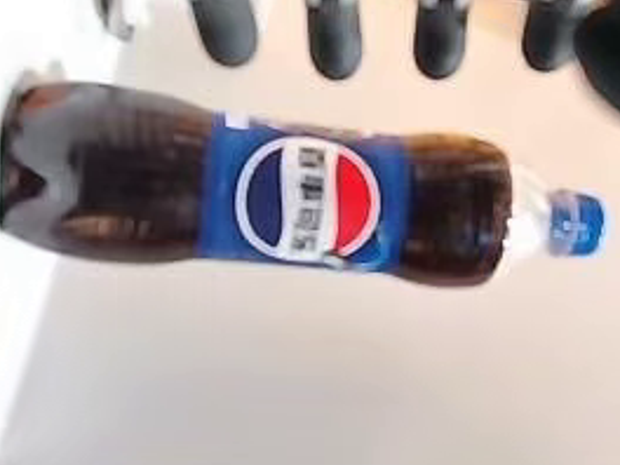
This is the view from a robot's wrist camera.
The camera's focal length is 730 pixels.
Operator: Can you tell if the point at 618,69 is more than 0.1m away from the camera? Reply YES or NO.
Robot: NO
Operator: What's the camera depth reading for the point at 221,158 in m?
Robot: 0.248
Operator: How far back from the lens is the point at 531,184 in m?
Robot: 0.269
